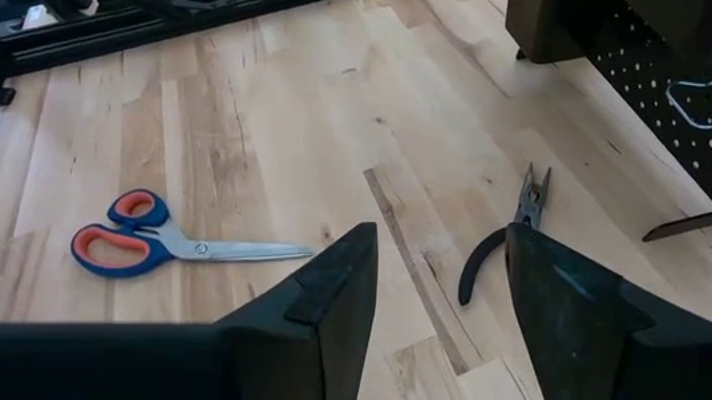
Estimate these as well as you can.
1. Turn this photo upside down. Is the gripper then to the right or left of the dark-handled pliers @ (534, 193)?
Right
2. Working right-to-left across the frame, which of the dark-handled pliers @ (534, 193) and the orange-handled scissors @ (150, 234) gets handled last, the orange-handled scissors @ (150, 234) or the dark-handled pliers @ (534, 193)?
The orange-handled scissors
